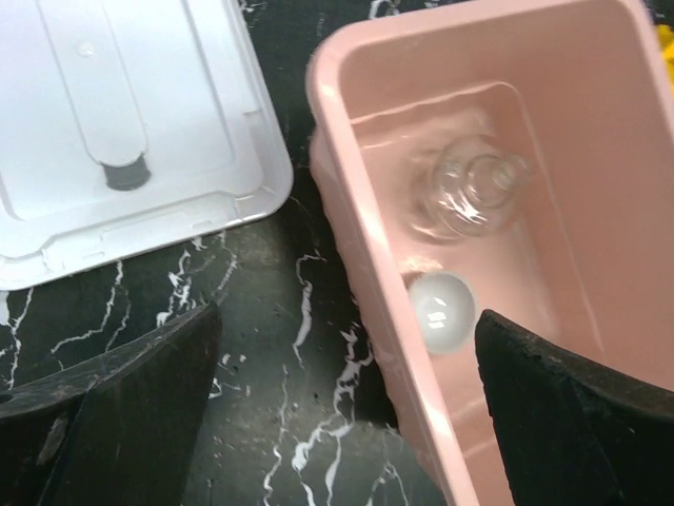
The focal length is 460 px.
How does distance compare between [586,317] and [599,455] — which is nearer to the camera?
[599,455]

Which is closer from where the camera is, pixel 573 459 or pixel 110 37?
pixel 573 459

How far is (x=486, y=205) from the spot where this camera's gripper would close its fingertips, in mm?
205

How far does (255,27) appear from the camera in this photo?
35.1 centimetres

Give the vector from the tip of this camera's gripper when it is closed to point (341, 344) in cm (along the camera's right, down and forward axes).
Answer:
(0.1, 5.0, 20.1)

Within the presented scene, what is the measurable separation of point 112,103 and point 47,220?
0.090m

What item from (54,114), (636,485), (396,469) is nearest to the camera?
(636,485)

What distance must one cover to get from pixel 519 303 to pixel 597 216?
0.099m

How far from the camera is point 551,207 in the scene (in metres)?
0.359

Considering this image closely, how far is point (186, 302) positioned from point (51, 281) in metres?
0.087

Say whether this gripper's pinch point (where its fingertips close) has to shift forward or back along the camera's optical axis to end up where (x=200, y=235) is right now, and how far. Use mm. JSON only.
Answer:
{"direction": "forward", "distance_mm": 172}

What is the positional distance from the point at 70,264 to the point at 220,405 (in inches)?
5.47

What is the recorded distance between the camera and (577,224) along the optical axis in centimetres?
34.2

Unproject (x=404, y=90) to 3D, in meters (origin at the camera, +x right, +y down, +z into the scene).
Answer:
(0.044, -0.105, 0.294)

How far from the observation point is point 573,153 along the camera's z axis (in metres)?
0.326

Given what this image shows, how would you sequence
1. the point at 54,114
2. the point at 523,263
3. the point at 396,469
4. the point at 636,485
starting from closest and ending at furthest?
the point at 636,485, the point at 54,114, the point at 396,469, the point at 523,263

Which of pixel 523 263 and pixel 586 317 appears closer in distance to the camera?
pixel 586 317

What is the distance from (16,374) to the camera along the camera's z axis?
0.296 m

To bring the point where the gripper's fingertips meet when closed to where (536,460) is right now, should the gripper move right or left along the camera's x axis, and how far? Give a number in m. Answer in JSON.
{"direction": "right", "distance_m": 0.040}

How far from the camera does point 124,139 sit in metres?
0.319

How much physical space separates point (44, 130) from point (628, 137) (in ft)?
1.252

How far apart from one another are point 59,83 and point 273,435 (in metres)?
0.286

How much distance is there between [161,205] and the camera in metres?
0.320

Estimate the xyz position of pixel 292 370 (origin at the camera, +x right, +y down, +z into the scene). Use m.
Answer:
(-0.033, 0.088, 0.340)

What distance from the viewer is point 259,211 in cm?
33.0

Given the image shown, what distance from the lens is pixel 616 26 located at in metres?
0.264

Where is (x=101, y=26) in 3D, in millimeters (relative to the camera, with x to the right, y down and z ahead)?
(-164, -157, 321)
